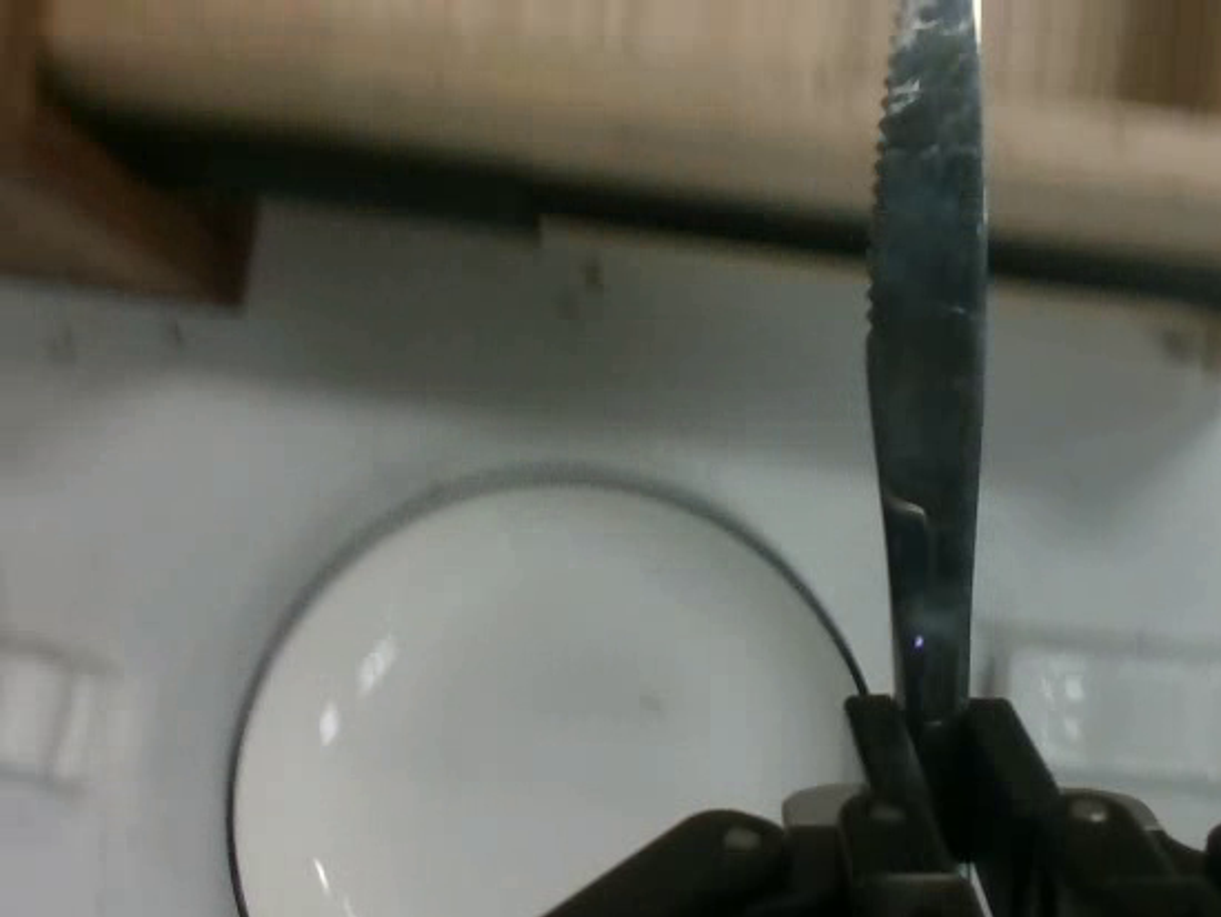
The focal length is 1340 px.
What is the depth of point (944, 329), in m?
0.17
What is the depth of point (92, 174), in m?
0.33
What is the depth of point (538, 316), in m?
0.40
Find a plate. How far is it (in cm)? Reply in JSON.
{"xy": [545, 671], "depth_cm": 38.2}
